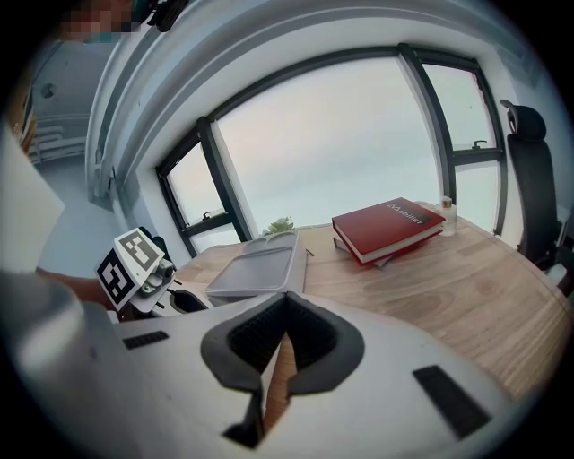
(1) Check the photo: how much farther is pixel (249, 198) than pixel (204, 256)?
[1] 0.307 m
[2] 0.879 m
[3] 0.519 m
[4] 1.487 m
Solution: [1]
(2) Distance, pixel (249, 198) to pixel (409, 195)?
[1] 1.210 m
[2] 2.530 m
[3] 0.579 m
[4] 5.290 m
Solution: [1]
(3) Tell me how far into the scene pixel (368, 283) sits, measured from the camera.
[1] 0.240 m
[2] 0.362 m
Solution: [1]
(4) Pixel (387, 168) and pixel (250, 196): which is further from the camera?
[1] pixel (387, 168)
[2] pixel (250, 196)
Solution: [2]
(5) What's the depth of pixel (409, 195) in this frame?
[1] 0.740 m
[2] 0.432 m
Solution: [1]
